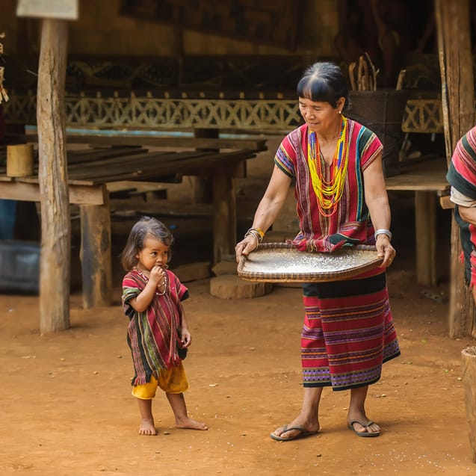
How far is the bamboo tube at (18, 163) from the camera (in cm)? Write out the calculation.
Endpoints: (20, 144), (20, 177)
Real span ≈ 26.7 cm
Span in pixels = 177 - 144 = 33 px
Focal length ≈ 2150 px
Depth = focal length · real span / span in pixels = 2150 · 26.7 / 33 = 1739.5 cm
